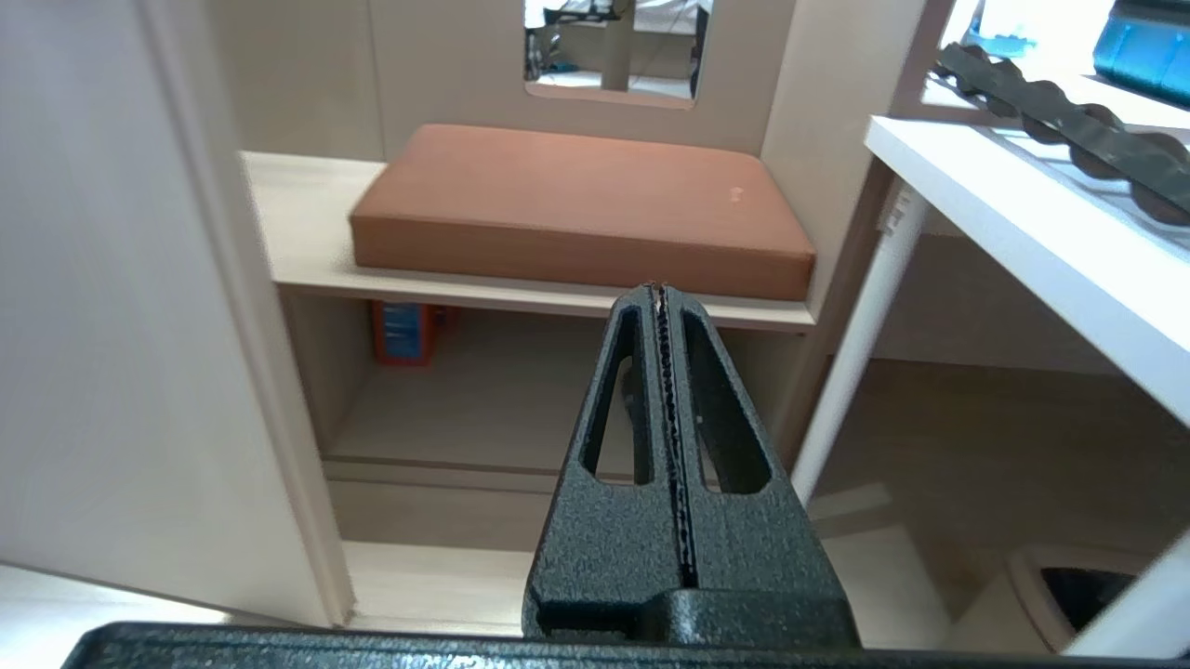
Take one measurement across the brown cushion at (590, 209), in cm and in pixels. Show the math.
Actual size ≈ 68.1 cm
Endpoints: (365, 192), (799, 226)
Size in pixels = √((799 - 365)² + (226 - 192)²) = 435 px
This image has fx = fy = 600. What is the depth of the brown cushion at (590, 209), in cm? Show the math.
Depth = focal length × actual size / size in pixels = 600 × 68.1 / 435 = 93.9 cm
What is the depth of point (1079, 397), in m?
1.523
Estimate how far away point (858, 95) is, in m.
0.801
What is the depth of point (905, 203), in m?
0.710
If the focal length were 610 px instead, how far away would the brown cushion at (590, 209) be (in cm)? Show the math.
Depth = focal length × actual size / size in pixels = 610 × 68.1 / 435 = 95.5 cm
